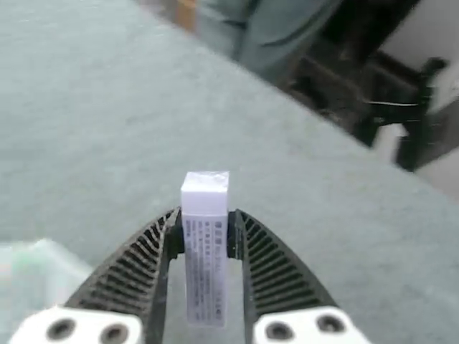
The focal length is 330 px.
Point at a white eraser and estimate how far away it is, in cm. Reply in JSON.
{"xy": [204, 189], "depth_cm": 12.6}
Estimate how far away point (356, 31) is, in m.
1.495
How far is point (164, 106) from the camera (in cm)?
43.3
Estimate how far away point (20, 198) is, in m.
0.353
